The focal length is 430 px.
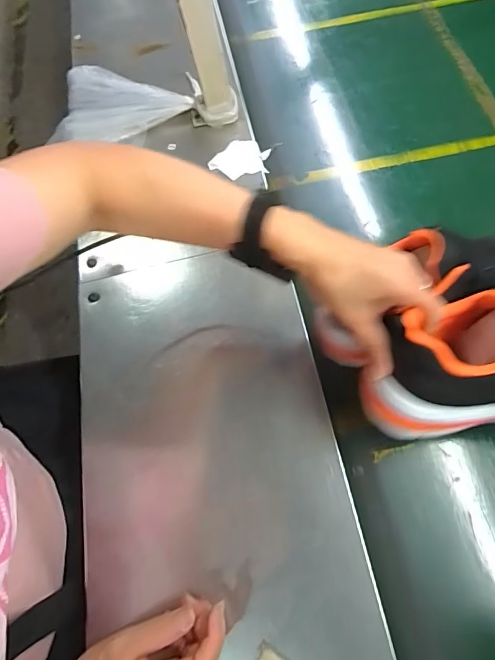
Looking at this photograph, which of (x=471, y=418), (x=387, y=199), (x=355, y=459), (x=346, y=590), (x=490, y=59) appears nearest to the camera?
(x=471, y=418)

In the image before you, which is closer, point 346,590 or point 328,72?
point 346,590

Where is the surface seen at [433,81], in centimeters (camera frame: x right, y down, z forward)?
(33.2, -44.2, 67.3)

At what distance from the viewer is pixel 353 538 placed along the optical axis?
43.5 cm

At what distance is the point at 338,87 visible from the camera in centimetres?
70.1

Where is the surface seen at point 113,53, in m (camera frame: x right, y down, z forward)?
(-0.237, -0.509, 0.760)

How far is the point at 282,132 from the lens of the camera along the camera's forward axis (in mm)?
671

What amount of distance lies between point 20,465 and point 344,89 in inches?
28.53

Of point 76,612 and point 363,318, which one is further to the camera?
point 76,612

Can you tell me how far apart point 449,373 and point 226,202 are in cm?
22.1

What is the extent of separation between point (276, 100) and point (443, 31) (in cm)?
35.4

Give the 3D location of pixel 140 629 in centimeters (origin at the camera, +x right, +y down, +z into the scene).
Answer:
(-8.2, 24.2, 40.2)

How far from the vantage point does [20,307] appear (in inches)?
60.89

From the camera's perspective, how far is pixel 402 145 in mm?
629

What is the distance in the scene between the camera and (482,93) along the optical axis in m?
0.635

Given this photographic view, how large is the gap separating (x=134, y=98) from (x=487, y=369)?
0.660 meters

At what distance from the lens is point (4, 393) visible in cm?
58.7

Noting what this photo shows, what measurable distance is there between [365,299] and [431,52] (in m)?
0.652

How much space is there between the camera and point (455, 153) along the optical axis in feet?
1.993

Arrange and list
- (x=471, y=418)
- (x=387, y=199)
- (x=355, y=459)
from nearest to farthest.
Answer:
(x=471, y=418) → (x=355, y=459) → (x=387, y=199)

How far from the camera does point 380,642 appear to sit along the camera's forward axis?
0.400m

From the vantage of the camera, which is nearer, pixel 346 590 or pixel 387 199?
pixel 346 590

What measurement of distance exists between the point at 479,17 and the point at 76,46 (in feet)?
2.537
